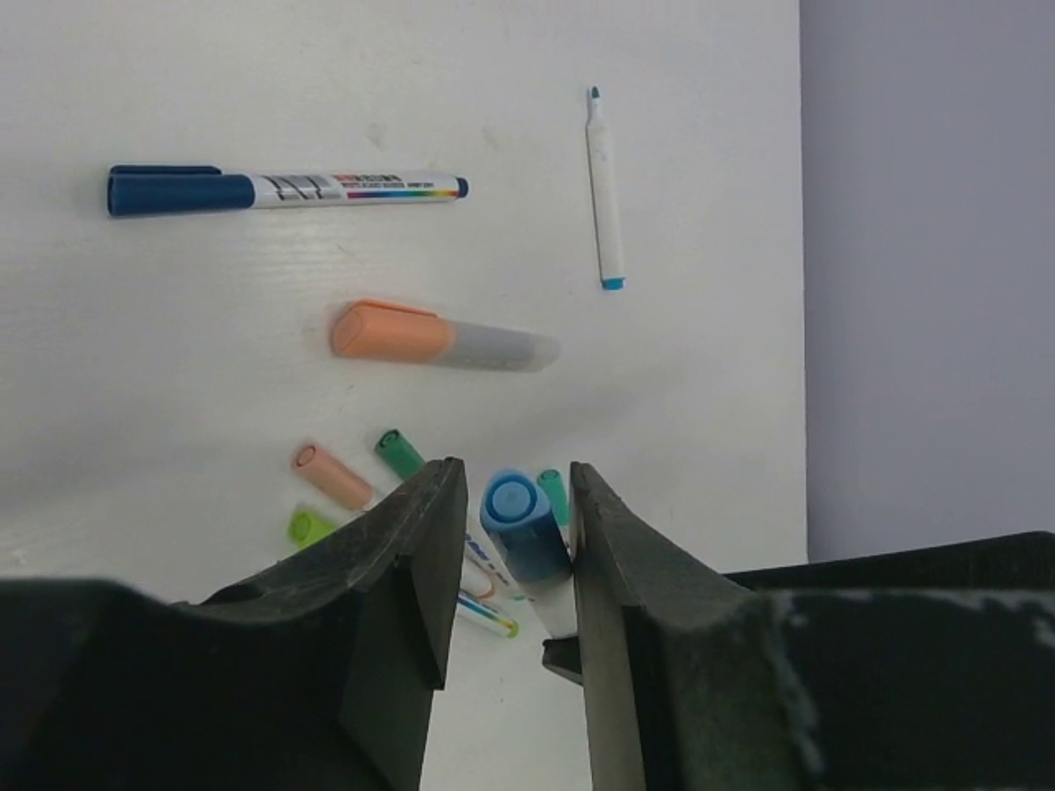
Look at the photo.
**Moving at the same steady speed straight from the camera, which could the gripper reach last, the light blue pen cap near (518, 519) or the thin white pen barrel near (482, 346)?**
the thin white pen barrel

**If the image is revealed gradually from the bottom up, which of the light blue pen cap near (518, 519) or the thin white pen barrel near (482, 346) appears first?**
the light blue pen cap

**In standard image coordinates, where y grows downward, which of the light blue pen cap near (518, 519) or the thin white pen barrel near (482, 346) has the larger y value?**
the light blue pen cap

